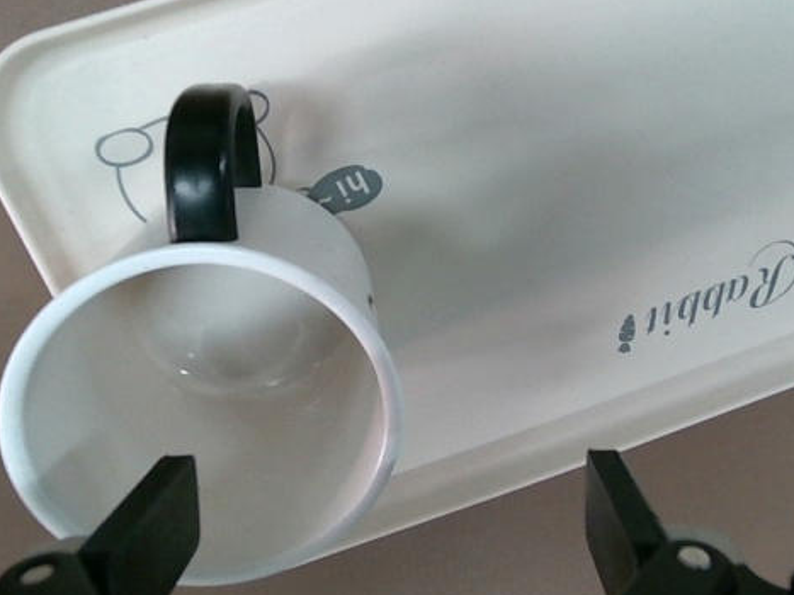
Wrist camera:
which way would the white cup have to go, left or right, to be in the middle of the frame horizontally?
Right.
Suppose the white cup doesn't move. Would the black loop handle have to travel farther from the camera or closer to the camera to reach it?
Farther.
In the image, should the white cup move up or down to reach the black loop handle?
Up.
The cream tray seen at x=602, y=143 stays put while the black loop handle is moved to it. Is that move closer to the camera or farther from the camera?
Farther.
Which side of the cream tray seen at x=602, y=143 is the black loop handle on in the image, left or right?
Left.
